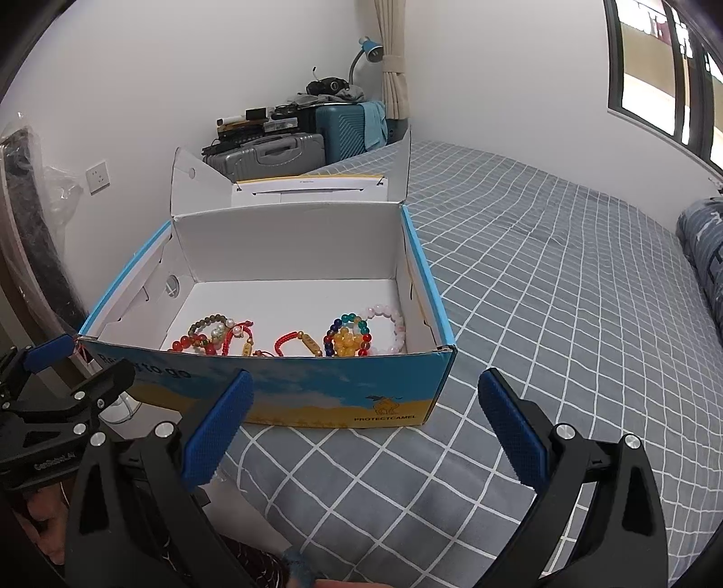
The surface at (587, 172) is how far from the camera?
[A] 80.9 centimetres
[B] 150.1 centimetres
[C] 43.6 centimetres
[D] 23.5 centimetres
[A] 80.9 centimetres
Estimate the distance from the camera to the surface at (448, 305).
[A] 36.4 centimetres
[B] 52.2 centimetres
[A] 36.4 centimetres
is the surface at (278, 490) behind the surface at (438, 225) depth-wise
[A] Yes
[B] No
[B] No
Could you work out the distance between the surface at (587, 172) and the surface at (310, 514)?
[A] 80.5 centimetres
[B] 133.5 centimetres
[B] 133.5 centimetres
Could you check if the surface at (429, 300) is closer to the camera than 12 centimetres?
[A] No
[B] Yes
[A] No
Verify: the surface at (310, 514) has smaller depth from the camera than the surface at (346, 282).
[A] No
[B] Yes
[B] Yes
